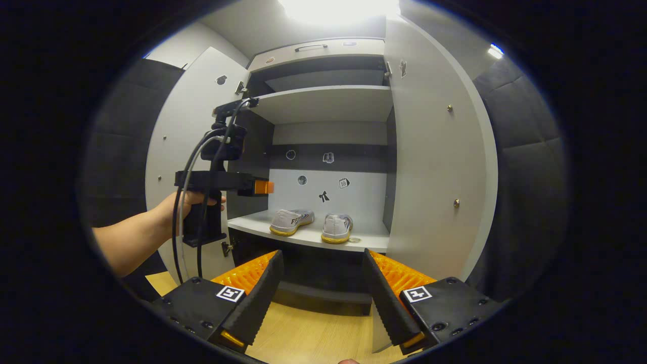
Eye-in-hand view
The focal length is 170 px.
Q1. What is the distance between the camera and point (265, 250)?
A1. 23.0 in.

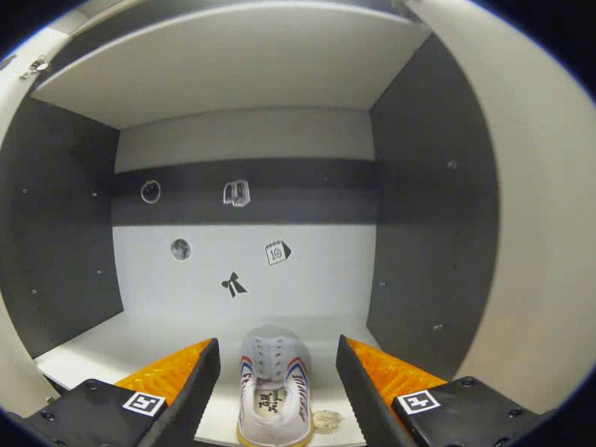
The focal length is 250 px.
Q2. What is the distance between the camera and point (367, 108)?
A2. 14.2 in.

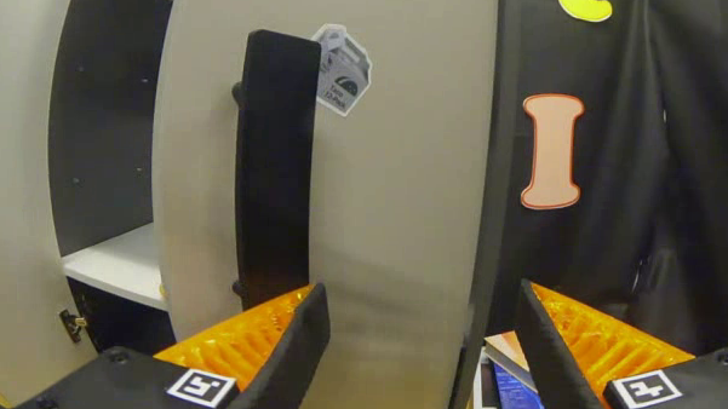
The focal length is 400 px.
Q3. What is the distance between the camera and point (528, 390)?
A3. 21.9 in.

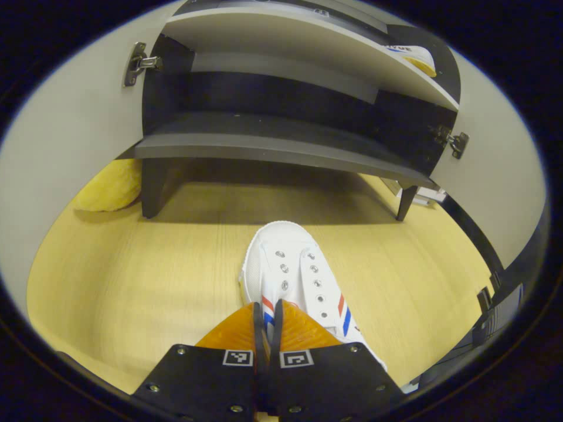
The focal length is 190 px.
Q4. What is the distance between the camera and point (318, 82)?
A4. 7.4 in.

